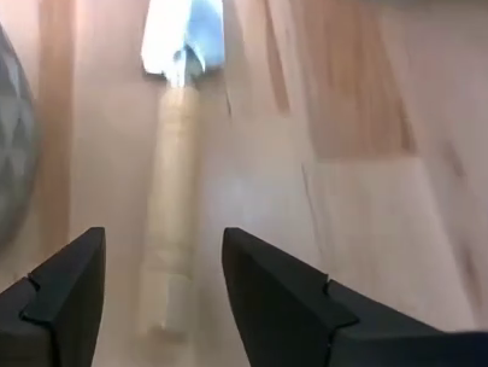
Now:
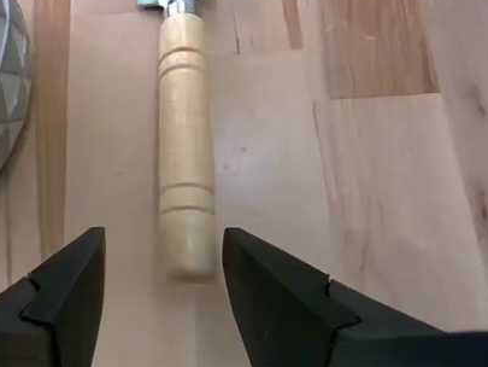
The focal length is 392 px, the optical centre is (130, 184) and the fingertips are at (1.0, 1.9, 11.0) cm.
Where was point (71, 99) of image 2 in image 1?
[74, 156]
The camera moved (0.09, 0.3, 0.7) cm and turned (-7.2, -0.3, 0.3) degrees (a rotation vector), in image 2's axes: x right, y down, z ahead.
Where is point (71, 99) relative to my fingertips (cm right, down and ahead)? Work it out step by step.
Same point in image 1: (74, 156)
Lens distortion: small
With the camera's turn undone = (74, 156) rotated by (7.2, 0.3, -0.3) degrees = (75, 106)
Shift in y = 106 - 99 = 7 px, too small to triangulate
Estimated depth ≈ 15.0 cm
Right of the camera = (x - centre x) × depth / focal length = (71 - 130) × 15.0 / 392 = -2.3 cm
Down from the camera = (y - centre y) × depth / focal length = (99 - 184) × 15.0 / 392 = -3.3 cm
Offset = (right, down, depth) - fingertips = (-2.3, -3.3, 15.0) - (1.0, 1.9, 11.0) = (-3.3, -5.2, 4.0) cm
Would closing now pinch that exact spot? no
